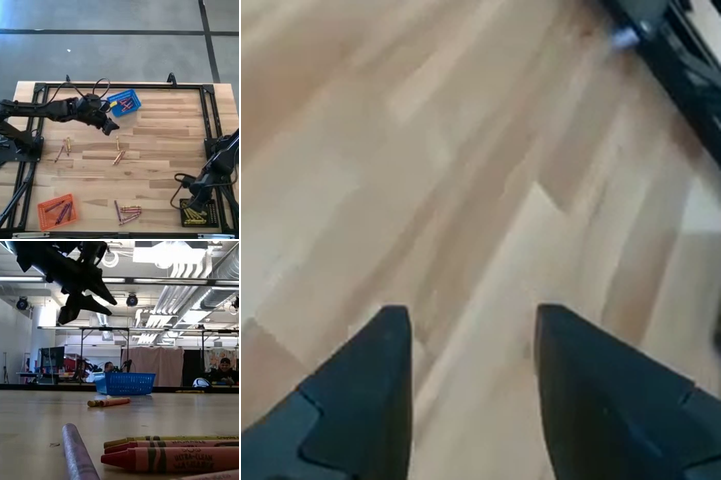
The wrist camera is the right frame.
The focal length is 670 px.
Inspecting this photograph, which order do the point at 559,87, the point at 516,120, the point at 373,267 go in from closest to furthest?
the point at 373,267
the point at 516,120
the point at 559,87

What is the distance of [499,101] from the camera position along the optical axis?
420 mm

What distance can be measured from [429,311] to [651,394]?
26.7cm

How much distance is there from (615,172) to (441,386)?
231mm

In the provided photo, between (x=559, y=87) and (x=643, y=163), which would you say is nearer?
(x=559, y=87)

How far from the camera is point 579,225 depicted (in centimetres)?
44.6

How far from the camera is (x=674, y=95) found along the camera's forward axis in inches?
22.96

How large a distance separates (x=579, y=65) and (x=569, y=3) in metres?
0.053

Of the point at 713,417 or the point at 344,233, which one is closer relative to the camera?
the point at 713,417

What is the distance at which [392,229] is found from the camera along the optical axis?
335mm

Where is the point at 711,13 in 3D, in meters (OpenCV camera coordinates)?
(0.225, -0.223, 0.671)

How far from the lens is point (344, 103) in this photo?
333 millimetres

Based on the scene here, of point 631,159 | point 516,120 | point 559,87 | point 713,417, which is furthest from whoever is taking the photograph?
point 631,159

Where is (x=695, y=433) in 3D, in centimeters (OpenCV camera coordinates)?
(2.1, 1.9, 6.7)

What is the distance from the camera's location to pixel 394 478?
8.0cm

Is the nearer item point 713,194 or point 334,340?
point 334,340

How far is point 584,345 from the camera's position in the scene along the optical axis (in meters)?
0.091

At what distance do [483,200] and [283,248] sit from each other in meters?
0.134

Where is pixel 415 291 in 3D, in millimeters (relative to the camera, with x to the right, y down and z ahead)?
(-34, 26, 335)

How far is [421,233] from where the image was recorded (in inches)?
13.69

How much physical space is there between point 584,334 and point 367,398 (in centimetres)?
3.5

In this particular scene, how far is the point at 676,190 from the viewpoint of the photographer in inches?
21.50

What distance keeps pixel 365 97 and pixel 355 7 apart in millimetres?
54
